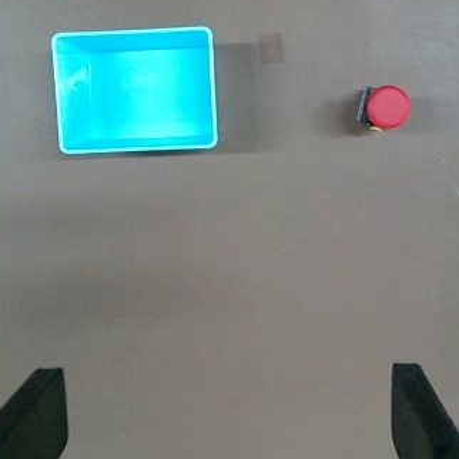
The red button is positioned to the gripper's right.
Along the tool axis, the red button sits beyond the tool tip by 33.6 cm.
